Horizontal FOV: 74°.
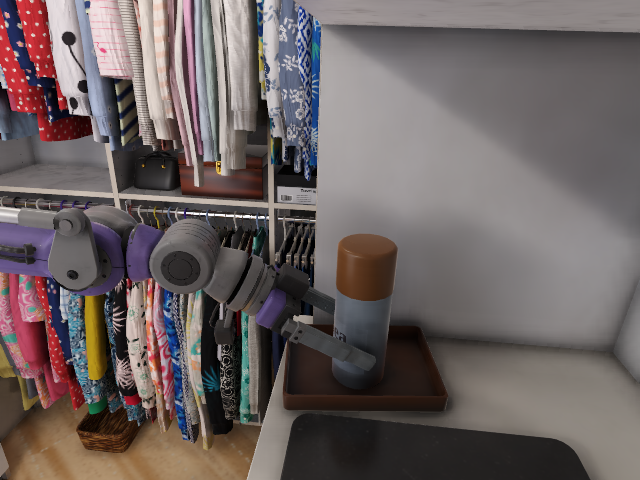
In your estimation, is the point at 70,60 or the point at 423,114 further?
the point at 70,60

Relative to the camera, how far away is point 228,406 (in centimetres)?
154.9

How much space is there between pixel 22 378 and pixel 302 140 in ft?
5.158

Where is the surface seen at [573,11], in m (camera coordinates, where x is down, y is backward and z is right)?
(-0.170, -0.315, 0.189)

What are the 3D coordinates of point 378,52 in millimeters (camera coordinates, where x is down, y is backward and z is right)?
(-226, -511, 71)

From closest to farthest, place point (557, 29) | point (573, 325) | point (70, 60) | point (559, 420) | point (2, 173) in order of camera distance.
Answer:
point (557, 29), point (559, 420), point (573, 325), point (70, 60), point (2, 173)

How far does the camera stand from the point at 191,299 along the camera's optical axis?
1.456 metres

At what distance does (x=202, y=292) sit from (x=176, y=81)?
0.679 meters

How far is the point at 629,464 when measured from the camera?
45.6cm

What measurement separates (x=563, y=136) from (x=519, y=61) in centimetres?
10.9

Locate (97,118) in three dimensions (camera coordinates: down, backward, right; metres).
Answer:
(-0.355, -1.237, -0.650)

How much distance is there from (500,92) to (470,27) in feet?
0.279

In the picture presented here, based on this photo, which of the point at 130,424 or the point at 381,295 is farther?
the point at 130,424

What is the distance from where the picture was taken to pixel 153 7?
42.75 inches

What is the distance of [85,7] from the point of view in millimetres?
1101

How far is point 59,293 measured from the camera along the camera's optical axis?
4.977 ft

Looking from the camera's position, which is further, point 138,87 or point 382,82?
point 138,87

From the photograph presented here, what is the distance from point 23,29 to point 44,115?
0.808ft

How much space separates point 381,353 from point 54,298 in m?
1.416

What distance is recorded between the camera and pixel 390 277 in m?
0.489

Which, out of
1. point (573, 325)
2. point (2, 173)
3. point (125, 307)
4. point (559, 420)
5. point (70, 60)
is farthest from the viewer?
point (2, 173)

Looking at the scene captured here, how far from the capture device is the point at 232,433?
1897mm

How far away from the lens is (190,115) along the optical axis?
119.5 centimetres
